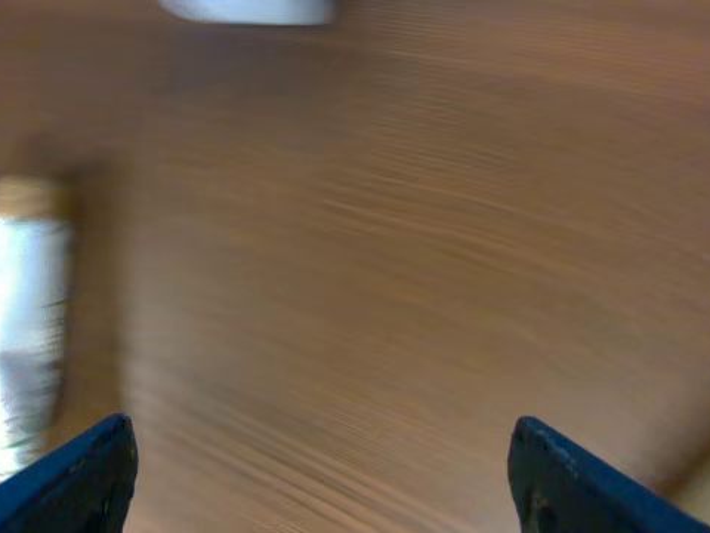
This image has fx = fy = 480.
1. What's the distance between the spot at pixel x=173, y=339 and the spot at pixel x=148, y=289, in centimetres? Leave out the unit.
4.0
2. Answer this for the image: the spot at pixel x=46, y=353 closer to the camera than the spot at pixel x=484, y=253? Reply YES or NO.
NO.
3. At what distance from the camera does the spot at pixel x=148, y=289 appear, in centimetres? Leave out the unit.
32.3
